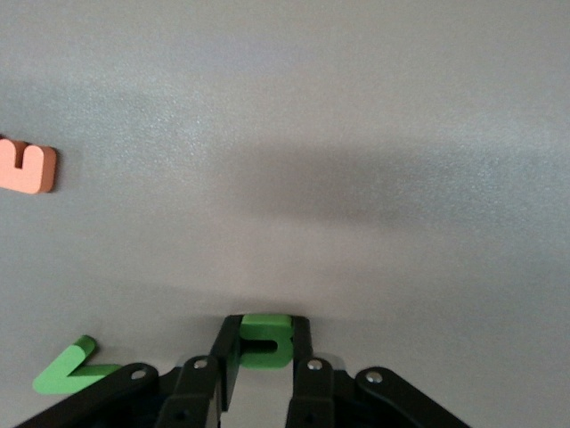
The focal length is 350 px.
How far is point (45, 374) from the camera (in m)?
0.16
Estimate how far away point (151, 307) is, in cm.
15.8
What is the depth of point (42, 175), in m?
0.14
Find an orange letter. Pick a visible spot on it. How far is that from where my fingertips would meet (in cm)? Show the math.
Where the fingertips would meet: pixel (266, 348), depth ≈ 16.4 cm
Orange letter: pixel (26, 166), depth ≈ 14.0 cm
Forward = object depth - fingertip depth = 14.0 - 16.4 = -2.4 cm
Right of the fingertips ≈ -9.6 cm
Down from the fingertips ≈ -8.3 cm
Total distance = sqrt(forward^2 + right^2 + down^2) = sqrt((-2.4)^2 + (-9.6)^2 + (-8.3)^2) = 12.9 cm
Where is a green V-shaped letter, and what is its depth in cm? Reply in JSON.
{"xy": [71, 370], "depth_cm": 15.6}
